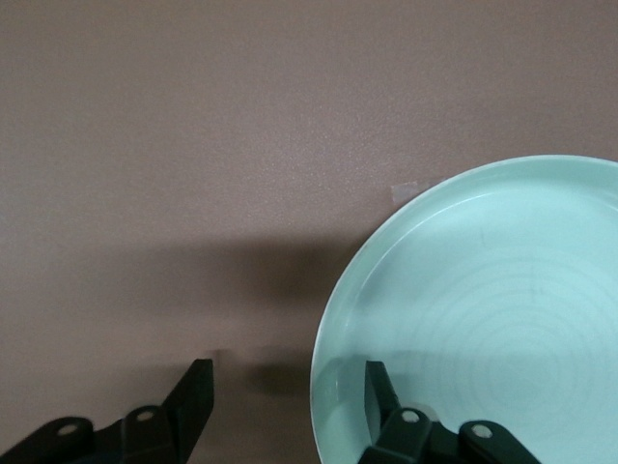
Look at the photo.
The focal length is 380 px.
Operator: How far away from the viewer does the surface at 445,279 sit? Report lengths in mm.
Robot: about 159 millimeters
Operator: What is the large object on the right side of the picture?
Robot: It is a pale mint-green plate.
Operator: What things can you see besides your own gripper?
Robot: A pale green plate on a brownish surface
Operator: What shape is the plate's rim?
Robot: The plate's rim is round.
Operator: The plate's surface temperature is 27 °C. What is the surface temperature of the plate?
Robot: 27 °C
